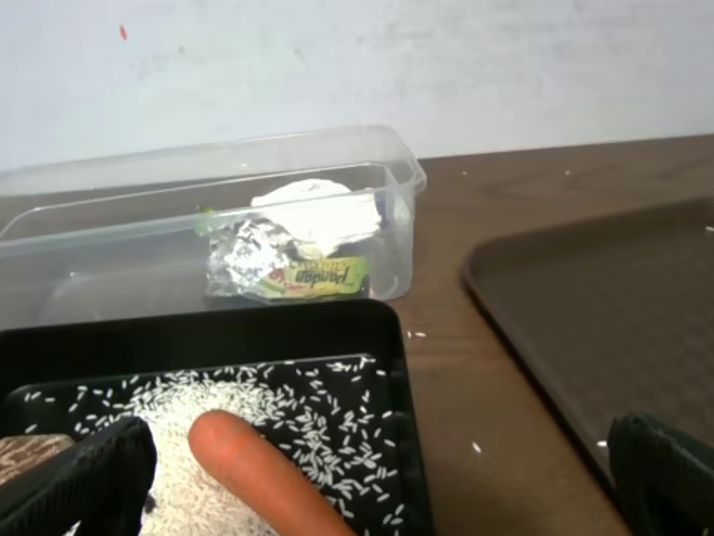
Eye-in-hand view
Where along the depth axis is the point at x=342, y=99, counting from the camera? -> 555 millimetres
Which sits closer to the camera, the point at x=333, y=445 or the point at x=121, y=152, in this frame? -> the point at x=333, y=445
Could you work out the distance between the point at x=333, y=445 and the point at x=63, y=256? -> 195 millimetres
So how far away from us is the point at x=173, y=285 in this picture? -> 321 millimetres
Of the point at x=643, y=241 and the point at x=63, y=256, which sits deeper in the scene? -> the point at x=643, y=241
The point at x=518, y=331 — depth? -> 332 millimetres
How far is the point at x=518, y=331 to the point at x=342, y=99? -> 350 millimetres
